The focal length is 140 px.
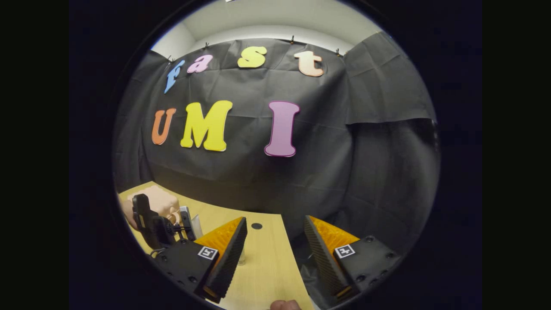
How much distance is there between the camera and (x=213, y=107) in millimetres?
693

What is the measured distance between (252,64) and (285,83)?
27.6 cm

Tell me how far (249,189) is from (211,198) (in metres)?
0.252

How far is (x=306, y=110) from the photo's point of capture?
716mm

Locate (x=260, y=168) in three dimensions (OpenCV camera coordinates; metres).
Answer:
(-0.072, 0.002, 0.762)

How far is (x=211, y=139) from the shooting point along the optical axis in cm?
72.6

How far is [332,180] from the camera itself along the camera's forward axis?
2.625 ft

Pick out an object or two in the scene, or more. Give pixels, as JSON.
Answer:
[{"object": "suitcase", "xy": [157, 200]}]

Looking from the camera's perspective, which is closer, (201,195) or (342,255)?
(342,255)

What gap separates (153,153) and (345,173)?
1.298m

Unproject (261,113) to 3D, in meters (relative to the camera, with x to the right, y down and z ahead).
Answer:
(-0.063, -0.333, 0.714)

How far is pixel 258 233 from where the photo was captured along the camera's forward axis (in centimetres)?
60.9

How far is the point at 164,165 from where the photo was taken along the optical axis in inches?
28.62

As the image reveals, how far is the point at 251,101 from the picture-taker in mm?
699

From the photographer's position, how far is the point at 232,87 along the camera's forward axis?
0.677 m

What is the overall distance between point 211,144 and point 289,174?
476 millimetres

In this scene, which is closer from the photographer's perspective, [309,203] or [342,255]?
[342,255]

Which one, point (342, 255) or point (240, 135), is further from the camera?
point (240, 135)
